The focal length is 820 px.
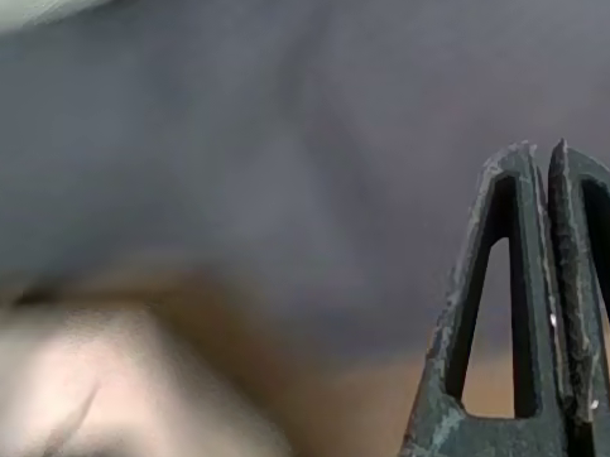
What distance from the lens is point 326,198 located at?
0.399 meters

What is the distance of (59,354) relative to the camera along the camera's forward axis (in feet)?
2.236

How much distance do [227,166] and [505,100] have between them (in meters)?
0.134

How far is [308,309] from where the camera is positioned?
1.522 ft

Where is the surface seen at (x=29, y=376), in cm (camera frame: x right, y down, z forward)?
(-20.4, 11.3, 67.9)

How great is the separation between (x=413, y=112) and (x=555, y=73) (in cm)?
6.4

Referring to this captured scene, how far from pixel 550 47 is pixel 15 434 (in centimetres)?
52.1

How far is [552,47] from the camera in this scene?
1.030ft

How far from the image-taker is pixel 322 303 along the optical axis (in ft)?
1.506

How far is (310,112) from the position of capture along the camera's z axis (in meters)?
0.361

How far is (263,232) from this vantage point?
0.423 m

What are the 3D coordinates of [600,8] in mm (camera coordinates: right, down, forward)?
(116, -87, 301)

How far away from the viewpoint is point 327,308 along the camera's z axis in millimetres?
462

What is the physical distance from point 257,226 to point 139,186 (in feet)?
0.192

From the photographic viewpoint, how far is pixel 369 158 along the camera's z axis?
0.375 m

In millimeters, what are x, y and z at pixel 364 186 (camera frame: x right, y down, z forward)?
(30, -21, 389)

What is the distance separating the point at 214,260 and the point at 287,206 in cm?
6.2
